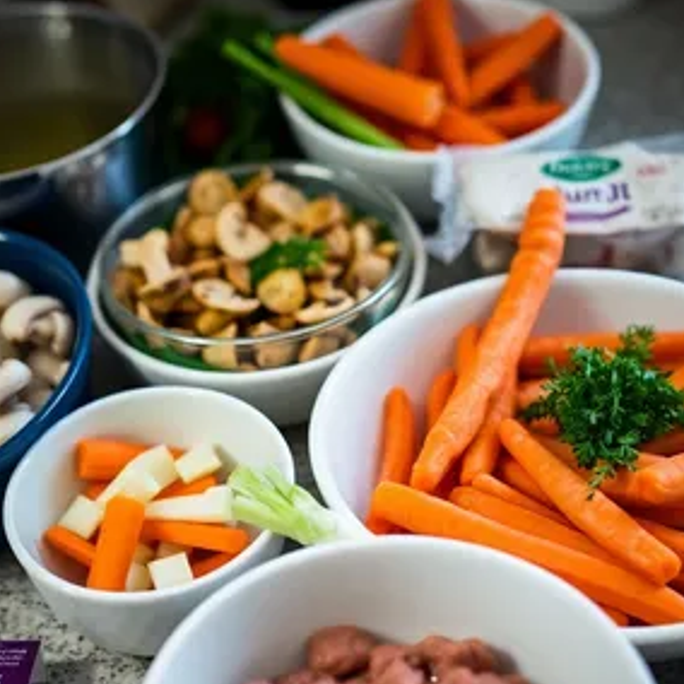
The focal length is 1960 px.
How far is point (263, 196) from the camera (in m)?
1.064
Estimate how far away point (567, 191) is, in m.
1.030
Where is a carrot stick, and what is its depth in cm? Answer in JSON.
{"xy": [533, 552], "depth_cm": 88.9}
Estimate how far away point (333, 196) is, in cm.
107.6
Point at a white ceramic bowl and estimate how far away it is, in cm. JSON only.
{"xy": [401, 615], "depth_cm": 86.3}
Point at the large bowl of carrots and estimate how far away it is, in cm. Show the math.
Pixel: (437, 83)
Opposite edges: (282, 99), (598, 66)
Size in the image = sqrt((598 - 282)^2 + (99 - 66)^2) = 318 px
True size ≈ 18.3 cm
Distance from the camera = focal length * true size / size in the image = 1960 * 18.3 / 318 = 112.8 cm
